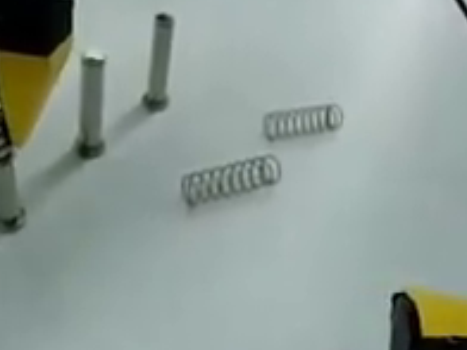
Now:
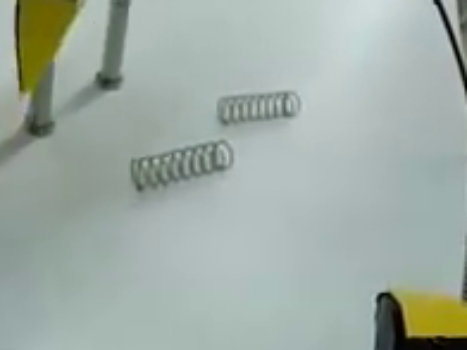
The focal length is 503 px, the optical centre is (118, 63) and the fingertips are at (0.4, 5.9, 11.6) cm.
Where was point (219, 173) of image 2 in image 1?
[267, 187]
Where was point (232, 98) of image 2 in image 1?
[277, 114]
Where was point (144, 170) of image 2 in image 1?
[194, 185]
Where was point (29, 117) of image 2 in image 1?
[80, 139]
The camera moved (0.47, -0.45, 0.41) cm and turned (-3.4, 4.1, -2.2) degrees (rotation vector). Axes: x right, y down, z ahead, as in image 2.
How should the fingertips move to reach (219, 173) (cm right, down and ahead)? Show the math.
In image 1: (267, 187)
Lens distortion: too large to triangulate
Depth: about 25.5 cm
Right of the camera: about 5.3 cm
Down from the camera: about 5.7 cm
From the fingertips = (right, down, depth) - fingertips = (5.3, 5.7, 25.5) - (0.4, 5.9, 11.6) = (4.9, -0.2, 13.9) cm
Between the fingers? no
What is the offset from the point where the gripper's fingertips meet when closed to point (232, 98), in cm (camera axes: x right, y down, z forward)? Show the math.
In image 1: (277, 114)
Lens distortion: too large to triangulate
Depth: about 29.2 cm
Right of the camera = (x - centre x) * depth / focal length = (232 - 118) * 29.2 / 503 = 6.6 cm
Down from the camera = (y - centre y) * depth / focal length = (98 - 63) * 29.2 / 503 = 2.0 cm
From the fingertips = (right, down, depth) - fingertips = (6.6, 2.0, 29.2) - (0.4, 5.9, 11.6) = (6.2, -3.9, 17.6) cm
Between the fingers? no
